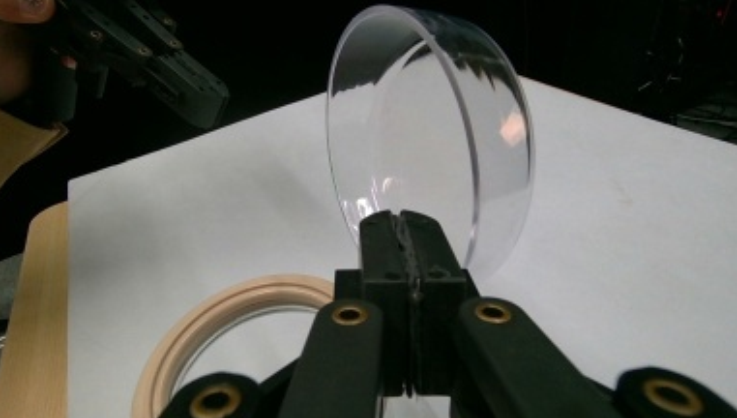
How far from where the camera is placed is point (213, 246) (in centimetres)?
32.7

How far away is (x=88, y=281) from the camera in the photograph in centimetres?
31.0

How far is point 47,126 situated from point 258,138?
0.210 meters

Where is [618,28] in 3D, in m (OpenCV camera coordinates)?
(0.823, -0.597, 1.402)

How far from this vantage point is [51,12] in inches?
8.44

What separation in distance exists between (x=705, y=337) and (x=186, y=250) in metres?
0.337

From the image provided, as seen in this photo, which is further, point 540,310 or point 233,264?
point 233,264

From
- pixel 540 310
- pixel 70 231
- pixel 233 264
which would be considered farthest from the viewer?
pixel 70 231

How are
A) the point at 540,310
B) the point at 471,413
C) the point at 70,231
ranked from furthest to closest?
the point at 70,231 → the point at 540,310 → the point at 471,413

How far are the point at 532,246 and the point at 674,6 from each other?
1.577 meters

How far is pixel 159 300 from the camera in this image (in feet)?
0.941

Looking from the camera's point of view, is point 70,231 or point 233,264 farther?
point 70,231

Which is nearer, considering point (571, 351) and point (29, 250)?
point (571, 351)

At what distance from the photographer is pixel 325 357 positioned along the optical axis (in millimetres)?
60

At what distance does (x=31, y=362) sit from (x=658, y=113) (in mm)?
1955

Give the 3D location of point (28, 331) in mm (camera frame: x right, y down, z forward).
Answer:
(-249, 90, 299)

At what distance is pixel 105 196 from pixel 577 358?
420 mm

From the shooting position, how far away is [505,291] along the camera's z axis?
0.258 meters

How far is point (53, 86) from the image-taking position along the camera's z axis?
258 millimetres

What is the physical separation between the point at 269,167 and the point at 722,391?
36.1 centimetres

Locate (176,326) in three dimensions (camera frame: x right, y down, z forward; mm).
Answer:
(-69, 42, 149)

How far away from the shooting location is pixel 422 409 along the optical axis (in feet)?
0.681

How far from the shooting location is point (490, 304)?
71 mm
